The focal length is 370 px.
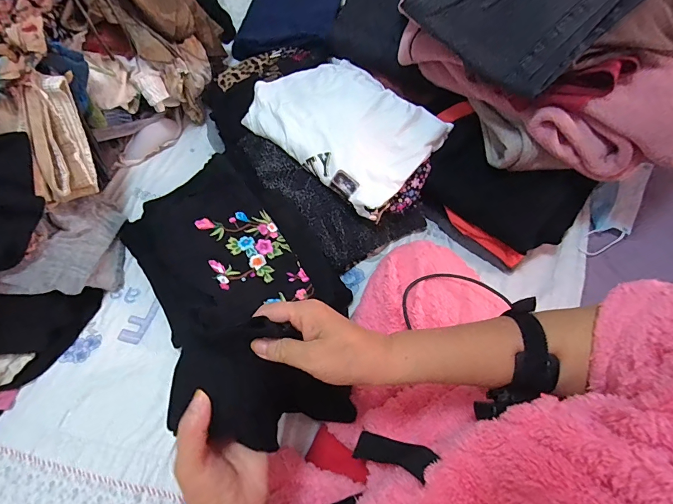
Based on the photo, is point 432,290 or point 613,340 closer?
point 613,340

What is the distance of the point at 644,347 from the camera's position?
261mm

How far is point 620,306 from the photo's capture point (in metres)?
0.296

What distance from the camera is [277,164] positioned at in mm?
670

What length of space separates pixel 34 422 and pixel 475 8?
883 millimetres

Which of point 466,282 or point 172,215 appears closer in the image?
point 466,282

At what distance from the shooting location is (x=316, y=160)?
0.621m

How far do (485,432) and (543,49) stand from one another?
1.635 ft

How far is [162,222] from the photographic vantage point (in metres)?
0.614

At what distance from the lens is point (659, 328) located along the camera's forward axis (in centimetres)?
26.2

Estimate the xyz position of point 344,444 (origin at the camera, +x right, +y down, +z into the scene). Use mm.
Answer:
(10, 259, 503)

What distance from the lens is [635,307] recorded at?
28.8cm

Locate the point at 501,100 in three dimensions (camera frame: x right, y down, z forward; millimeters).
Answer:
(253, -231, 570)

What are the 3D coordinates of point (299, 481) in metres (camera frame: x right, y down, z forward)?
(-0.046, 0.287, 0.466)

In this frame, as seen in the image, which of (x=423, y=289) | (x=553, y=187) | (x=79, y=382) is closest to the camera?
(x=423, y=289)

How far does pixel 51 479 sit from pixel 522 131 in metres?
0.836

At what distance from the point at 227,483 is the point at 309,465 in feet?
0.706

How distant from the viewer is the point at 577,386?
305 millimetres

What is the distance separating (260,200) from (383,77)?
13.93 inches

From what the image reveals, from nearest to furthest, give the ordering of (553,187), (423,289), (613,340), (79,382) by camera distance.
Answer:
(613,340), (423,289), (79,382), (553,187)

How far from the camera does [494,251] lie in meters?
0.643

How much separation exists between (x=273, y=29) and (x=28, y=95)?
569mm

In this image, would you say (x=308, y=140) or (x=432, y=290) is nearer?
(x=432, y=290)
